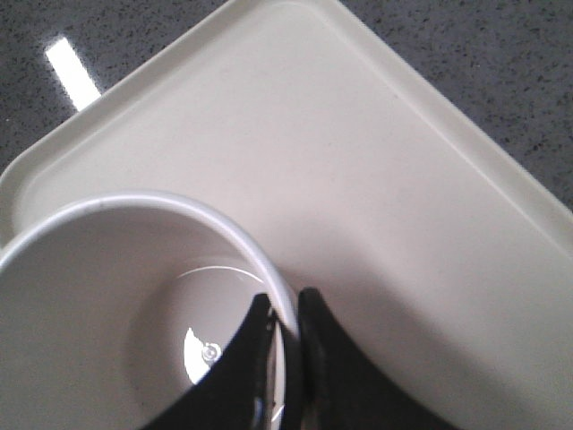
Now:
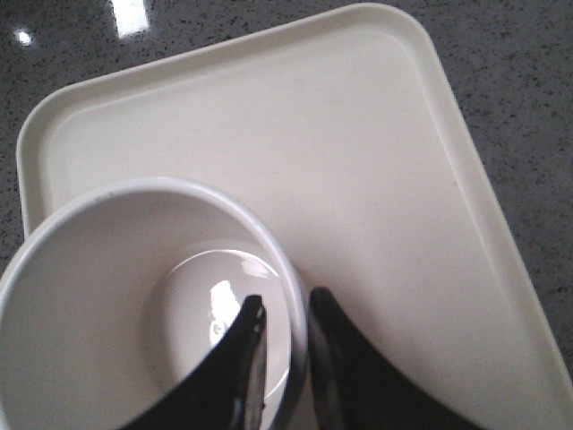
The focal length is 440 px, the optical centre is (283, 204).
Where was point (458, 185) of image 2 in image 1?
[399, 96]
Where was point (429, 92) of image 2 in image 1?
[342, 31]
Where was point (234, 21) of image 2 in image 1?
[153, 48]
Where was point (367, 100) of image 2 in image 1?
[290, 61]
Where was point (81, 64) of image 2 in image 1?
[32, 136]
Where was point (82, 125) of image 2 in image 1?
[46, 184]
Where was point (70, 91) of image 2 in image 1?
[25, 157]
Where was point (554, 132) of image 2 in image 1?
[469, 17]
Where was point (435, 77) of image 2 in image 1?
[341, 15]
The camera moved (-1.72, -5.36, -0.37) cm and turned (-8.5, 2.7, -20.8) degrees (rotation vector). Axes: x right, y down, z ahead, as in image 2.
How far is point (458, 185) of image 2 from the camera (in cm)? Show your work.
Same point in image 1: (399, 96)
Lens distortion: small
With the camera's turn undone = (399, 96) rotated by (8.5, -2.7, 20.8) degrees = (425, 74)
Disparity in y = 74 - 185 = -111 px
Pixels from centre = 74 - 204 = -130 px
Depth = (focal length × move down - pixels from centre × move ahead) / disparity = (440 × (-5.36) - (-130) × (-0.37)) / (-111) = (-2358.4 - 48.1) / (-111) = -2406.5 / (-111) = 21.7 cm
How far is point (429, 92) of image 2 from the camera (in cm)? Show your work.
Same point in image 1: (342, 31)
Lens distortion: small
With the camera's turn undone = (342, 31) rotated by (8.5, -2.7, 20.8) degrees = (398, -15)
Disparity in y = -15 - 92 = -107 px
Pixels from centre = -15 - 204 = -219 px
Depth = (focal length × move down - pixels from centre × move ahead) / disparity = (440 × (-5.36) - (-219) × (-0.37)) / (-107) = (-2358.4 - 81.03) / (-107) = -2439.43 / (-107) = 22.8 cm
